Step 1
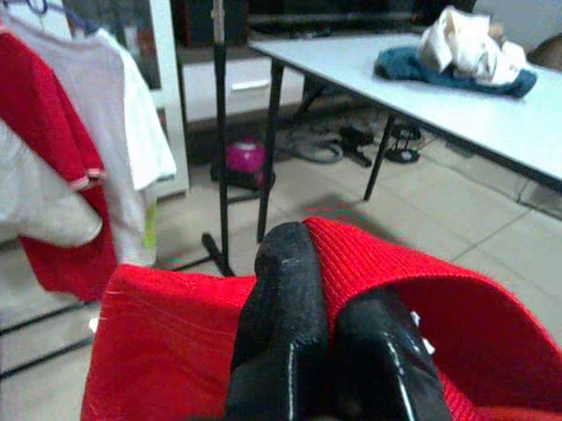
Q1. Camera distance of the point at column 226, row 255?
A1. 114.5 cm

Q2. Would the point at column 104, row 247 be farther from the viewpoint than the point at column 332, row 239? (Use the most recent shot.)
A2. Yes

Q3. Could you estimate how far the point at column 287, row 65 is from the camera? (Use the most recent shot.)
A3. 81.7 cm

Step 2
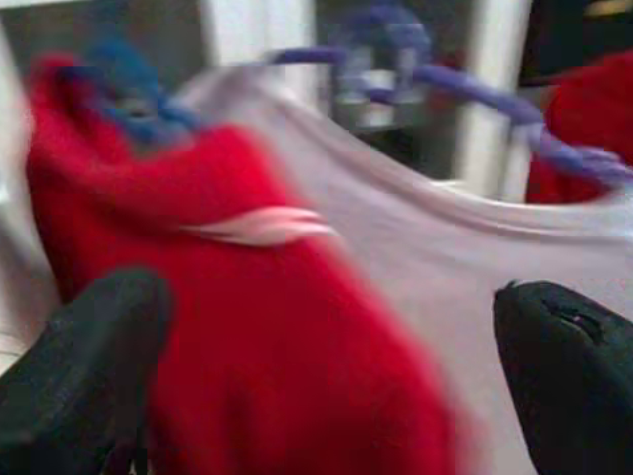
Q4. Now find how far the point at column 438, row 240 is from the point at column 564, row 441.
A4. 14.1 cm

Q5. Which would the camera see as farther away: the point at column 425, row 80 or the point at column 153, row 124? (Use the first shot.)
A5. The point at column 425, row 80

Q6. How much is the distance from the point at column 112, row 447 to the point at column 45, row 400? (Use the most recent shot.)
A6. 1.5 cm

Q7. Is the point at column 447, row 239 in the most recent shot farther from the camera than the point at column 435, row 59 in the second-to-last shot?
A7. No

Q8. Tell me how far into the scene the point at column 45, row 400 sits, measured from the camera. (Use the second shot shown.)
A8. 6.0 cm

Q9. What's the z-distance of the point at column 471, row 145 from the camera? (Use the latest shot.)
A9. 85.1 cm

